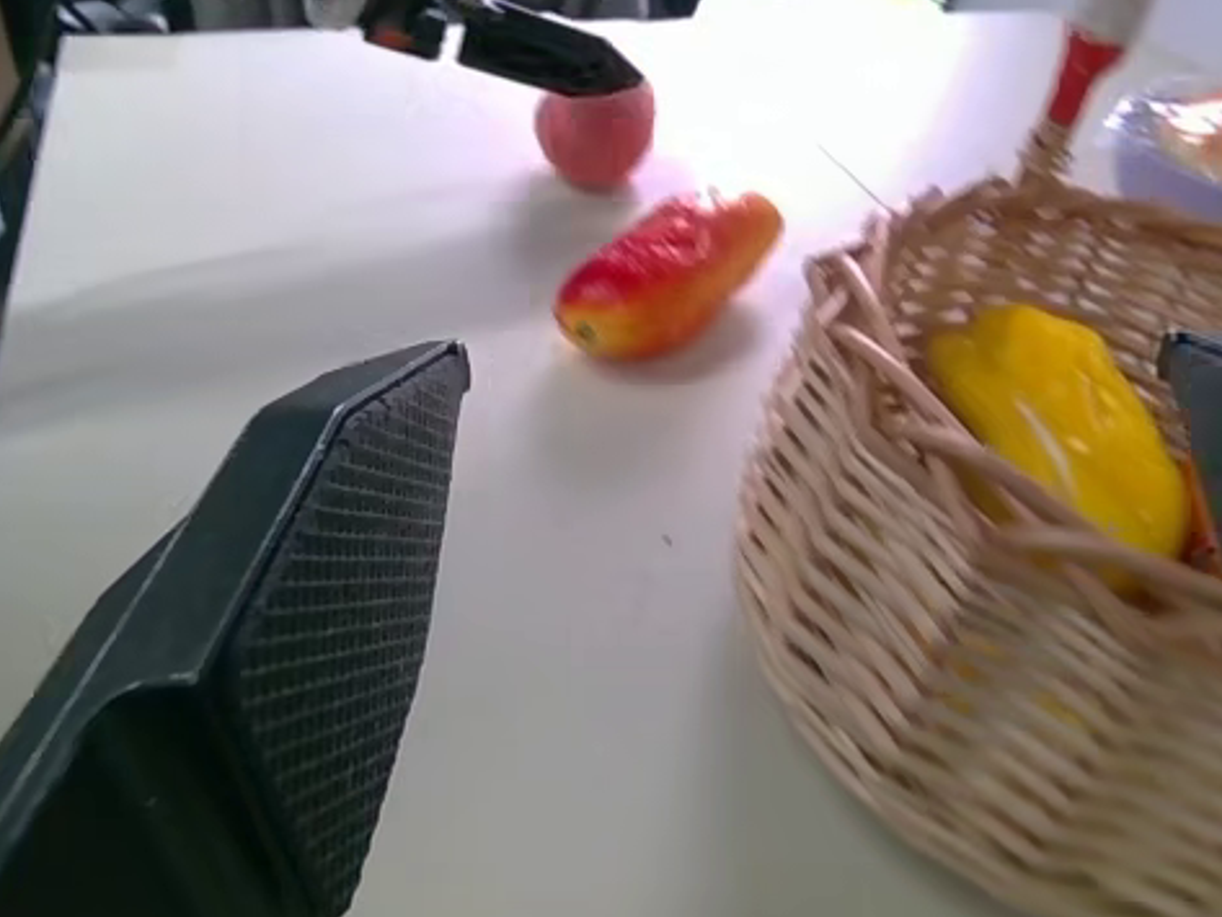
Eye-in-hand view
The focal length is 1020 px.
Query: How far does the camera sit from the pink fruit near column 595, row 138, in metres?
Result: 0.48 metres
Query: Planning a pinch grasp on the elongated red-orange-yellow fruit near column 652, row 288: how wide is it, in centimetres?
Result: 5 centimetres
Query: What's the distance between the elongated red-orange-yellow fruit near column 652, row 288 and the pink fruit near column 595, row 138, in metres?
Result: 0.13 metres
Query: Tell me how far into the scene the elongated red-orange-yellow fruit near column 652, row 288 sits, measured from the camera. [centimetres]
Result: 37 centimetres
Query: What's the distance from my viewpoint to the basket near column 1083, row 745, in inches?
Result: 8 inches
